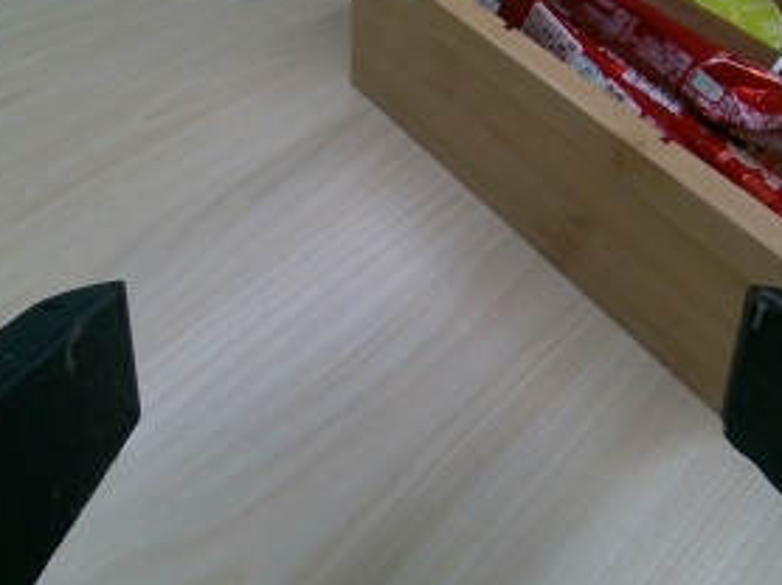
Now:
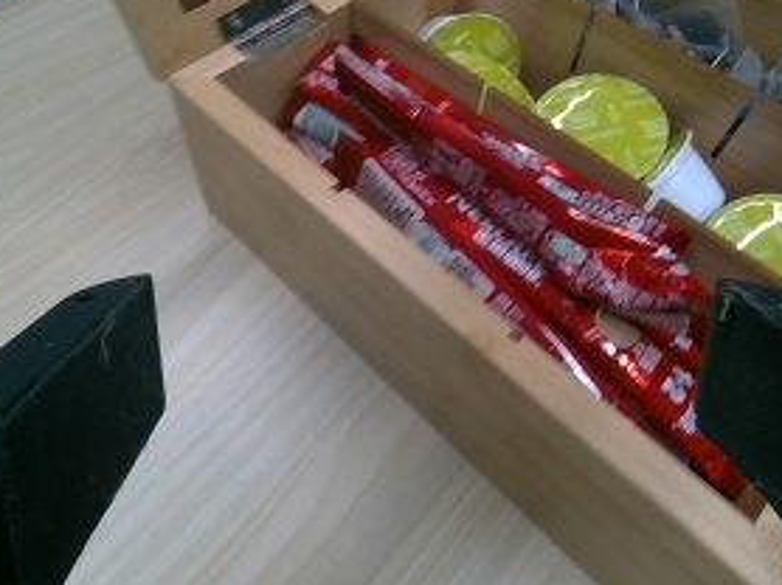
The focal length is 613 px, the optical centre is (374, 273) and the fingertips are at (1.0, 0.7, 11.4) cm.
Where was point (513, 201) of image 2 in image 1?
[660, 45]
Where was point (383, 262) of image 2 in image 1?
[550, 83]
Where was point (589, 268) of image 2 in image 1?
[726, 102]
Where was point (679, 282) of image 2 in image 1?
out of view
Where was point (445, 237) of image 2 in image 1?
[601, 69]
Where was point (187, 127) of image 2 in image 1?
out of view
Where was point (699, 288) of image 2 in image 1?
out of view
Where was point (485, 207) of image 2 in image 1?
[632, 54]
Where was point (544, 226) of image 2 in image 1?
[687, 66]
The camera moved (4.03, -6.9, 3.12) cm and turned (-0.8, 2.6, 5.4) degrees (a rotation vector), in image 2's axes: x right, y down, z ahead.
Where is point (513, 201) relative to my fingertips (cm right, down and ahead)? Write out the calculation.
In image 1: (660, 45)
Lens distortion: small
Without the rotation = (660, 45) rotated by (0.8, -2.6, -5.4) degrees = (606, 15)
Parallax in y = 15 - 201 = -186 px
Pixels from centre = 15 - 273 = -258 px
Depth = (focal length * move down - pixels from centre * move ahead) / parallax = (613 * (-6.9) - (-258) * 3.12) / (-186) = (-4229.7 - (-804.96)) / (-186) = -3424.74 / (-186) = 18.4 cm
Right of the camera = (x - centre x) * depth / focal length = (513 - 374) * 18.4 / 613 = 4.2 cm
Down from the camera = (y - centre y) * depth / focal length = (201 - 273) * 18.4 / 613 = -2.2 cm
From the fingertips = (right, down, depth) - fingertips = (4.2, -2.2, 18.4) - (1.0, 0.7, 11.4) = (3.2, -2.9, 7.0) cm
Would the fingertips close on that exact spot? no
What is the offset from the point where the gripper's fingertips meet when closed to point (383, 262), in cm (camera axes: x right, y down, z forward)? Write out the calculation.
In image 1: (550, 83)
Lens distortion: small
Without the rotation = (550, 83) rotated by (0.8, -2.6, -5.4) degrees = (502, 61)
Parallax in y = 61 - 262 = -201 px
Pixels from centre = 61 - 273 = -212 px
Depth = (focal length * move down - pixels from centre * move ahead) / parallax = (613 * (-6.9) - (-212) * 3.12) / (-201) = (-4229.7 - (-661.44)) / (-201) = -3568.26 / (-201) = 17.8 cm
Right of the camera = (x - centre x) * depth / focal length = (383 - 374) * 17.8 / 613 = 0.3 cm
Down from the camera = (y - centre y) * depth / focal length = (262 - 273) * 17.8 / 613 = -0.3 cm
From the fingertips = (right, down, depth) - fingertips = (0.3, -0.3, 17.8) - (1.0, 0.7, 11.4) = (-0.7, -1.0, 6.4) cm
Would the fingertips close on that exact spot? no
